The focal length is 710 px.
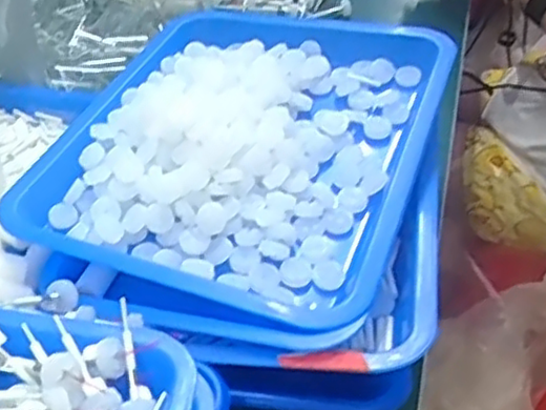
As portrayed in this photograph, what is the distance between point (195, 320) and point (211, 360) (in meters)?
0.027

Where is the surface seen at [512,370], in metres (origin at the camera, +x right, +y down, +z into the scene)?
(0.354, 0.245, 1.072)

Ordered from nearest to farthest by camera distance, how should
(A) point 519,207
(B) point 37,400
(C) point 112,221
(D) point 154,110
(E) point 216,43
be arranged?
(B) point 37,400 < (C) point 112,221 < (D) point 154,110 < (E) point 216,43 < (A) point 519,207

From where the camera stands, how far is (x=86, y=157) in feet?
1.739

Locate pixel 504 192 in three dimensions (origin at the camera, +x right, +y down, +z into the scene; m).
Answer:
(0.316, -0.016, 1.005)

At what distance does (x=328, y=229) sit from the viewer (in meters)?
0.493

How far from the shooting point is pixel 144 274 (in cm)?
43.8

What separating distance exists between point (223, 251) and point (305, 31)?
0.851 feet

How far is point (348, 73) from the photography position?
61.7 centimetres

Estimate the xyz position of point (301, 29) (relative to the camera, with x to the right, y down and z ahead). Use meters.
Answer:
(0.025, -0.156, 0.648)

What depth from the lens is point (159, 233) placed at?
1.585ft

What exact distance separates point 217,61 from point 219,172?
150 millimetres

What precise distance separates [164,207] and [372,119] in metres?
0.190

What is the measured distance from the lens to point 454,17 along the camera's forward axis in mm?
985

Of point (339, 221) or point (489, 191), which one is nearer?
point (339, 221)

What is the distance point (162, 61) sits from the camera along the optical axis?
0.629 metres

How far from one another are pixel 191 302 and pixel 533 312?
62.0 cm

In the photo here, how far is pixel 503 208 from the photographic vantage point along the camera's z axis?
1.020m

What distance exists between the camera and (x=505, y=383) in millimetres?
1076

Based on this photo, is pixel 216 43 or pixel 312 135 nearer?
pixel 312 135

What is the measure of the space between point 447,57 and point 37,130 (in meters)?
0.387

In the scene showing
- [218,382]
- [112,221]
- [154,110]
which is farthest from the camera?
[154,110]

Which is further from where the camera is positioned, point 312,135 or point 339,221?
point 312,135
